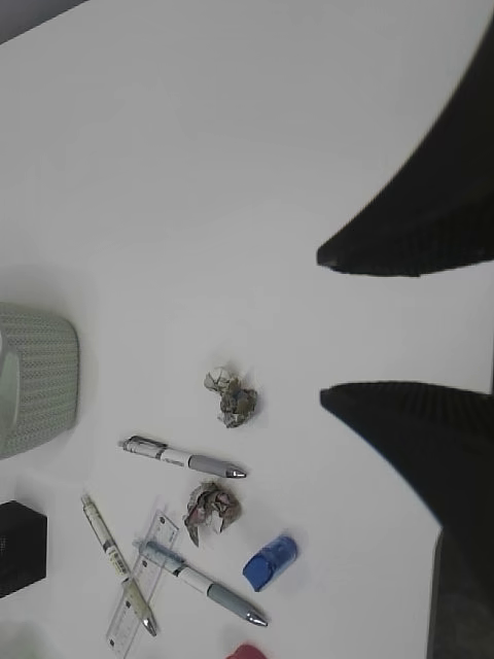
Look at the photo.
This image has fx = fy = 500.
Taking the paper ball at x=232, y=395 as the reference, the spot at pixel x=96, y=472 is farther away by 0.129 m.
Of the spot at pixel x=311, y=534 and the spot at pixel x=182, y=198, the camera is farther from the spot at pixel x=182, y=198.
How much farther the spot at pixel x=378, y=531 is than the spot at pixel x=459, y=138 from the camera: 0.279 m.
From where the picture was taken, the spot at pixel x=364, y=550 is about 0.350 m away.
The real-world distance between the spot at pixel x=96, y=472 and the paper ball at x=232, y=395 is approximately 0.211 m.
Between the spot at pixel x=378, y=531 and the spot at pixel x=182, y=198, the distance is 0.304 m.
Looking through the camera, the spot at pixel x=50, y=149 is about 0.549 m away.
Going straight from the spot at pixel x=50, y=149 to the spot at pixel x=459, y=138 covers 0.557 m.
